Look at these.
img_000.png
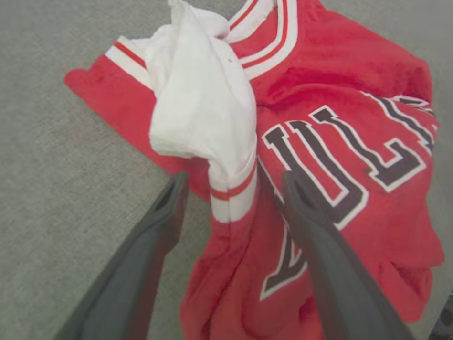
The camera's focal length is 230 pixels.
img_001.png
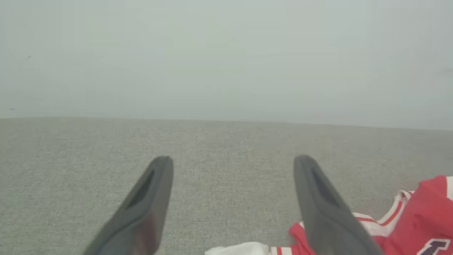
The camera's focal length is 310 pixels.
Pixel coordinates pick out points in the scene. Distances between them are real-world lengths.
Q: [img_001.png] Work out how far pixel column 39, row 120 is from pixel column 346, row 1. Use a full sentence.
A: The 3D distance between pixel column 39, row 120 and pixel column 346, row 1 comes to 55.4cm.
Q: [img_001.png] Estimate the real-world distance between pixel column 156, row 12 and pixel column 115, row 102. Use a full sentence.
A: The distance from pixel column 156, row 12 to pixel column 115, row 102 is 19.6cm.
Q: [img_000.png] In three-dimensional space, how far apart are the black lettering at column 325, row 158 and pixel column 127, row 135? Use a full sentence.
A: The estimated distance from pixel column 127, row 135 to the black lettering at column 325, row 158 is 11.6cm.
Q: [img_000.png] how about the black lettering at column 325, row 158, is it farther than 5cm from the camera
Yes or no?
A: yes
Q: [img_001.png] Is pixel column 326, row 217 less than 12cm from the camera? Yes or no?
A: yes
